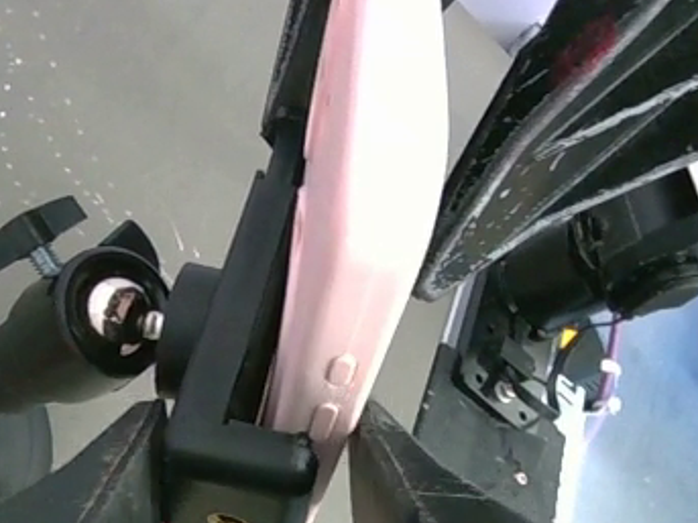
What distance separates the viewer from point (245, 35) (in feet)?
1.60

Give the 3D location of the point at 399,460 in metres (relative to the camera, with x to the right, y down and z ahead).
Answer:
(0.007, 0.027, 0.109)

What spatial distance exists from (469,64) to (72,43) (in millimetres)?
352

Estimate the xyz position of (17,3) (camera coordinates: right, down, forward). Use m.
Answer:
(-0.163, -0.127, 0.382)

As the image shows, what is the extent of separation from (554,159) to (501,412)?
14.13 inches

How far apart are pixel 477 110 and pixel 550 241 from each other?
164mm

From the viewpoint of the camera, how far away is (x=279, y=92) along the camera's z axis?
7.09 inches

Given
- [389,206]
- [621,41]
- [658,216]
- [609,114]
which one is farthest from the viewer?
[658,216]

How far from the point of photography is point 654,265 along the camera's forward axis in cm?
45.6

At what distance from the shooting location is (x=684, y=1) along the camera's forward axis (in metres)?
0.14

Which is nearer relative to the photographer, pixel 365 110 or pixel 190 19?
pixel 365 110

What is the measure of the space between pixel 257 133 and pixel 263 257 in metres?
0.32

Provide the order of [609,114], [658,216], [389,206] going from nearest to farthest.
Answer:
1. [389,206]
2. [609,114]
3. [658,216]

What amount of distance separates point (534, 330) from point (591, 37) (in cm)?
42.3

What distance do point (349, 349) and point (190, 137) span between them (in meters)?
0.33

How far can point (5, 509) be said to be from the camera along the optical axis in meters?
0.09

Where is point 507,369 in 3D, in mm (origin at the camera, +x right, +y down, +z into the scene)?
(97, 68, 505)

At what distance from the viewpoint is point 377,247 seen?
0.327 feet

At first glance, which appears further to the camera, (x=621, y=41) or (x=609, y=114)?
(x=609, y=114)

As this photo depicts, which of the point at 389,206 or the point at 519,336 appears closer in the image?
the point at 389,206

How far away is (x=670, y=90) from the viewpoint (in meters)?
0.15

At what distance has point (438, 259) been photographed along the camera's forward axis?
15.5cm

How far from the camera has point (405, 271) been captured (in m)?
0.10
